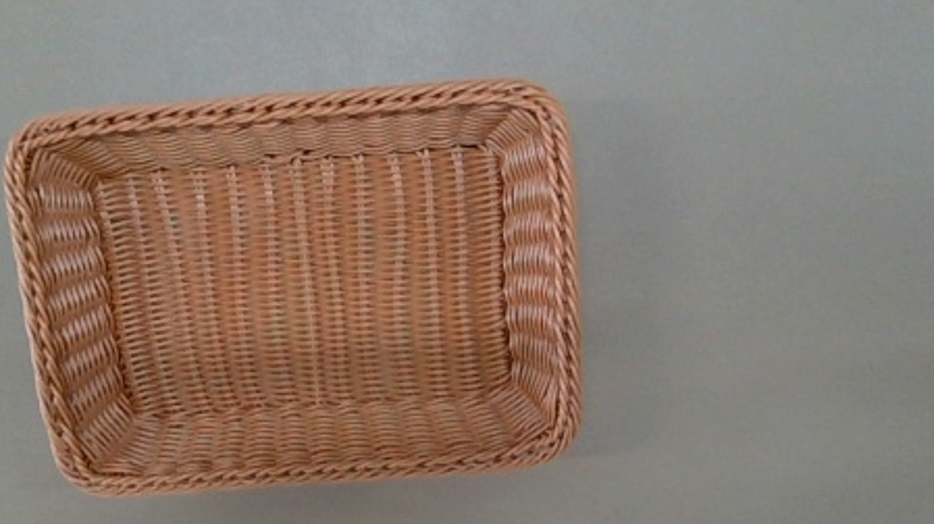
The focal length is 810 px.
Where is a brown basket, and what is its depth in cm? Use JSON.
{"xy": [283, 287], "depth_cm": 54.8}
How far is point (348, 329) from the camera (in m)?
0.55
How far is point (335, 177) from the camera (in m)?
0.53
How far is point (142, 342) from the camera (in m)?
0.56
